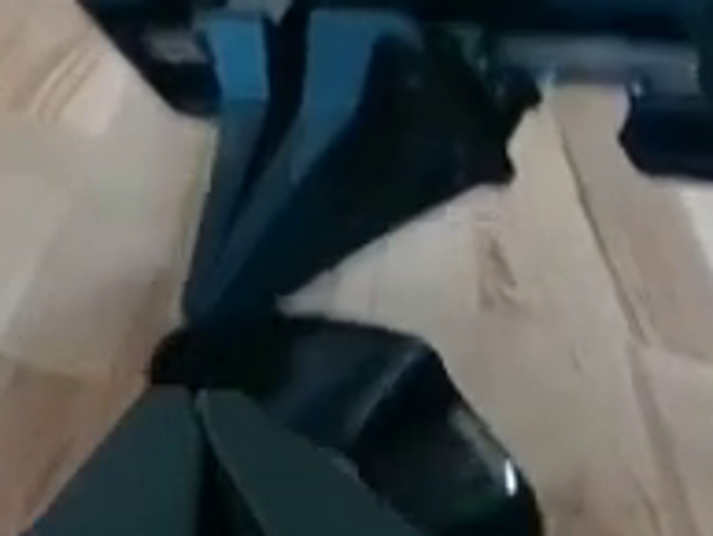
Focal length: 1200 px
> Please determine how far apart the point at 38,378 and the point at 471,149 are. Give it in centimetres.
Roughly 12.2 cm.
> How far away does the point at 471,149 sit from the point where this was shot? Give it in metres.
Roughly 0.293 m.
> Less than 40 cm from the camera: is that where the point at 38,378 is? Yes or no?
Yes.
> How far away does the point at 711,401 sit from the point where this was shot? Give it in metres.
Roughly 0.393 m.
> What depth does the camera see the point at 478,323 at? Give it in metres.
Roughly 0.393 m.
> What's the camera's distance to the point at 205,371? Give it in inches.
Roughly 10.9 in.
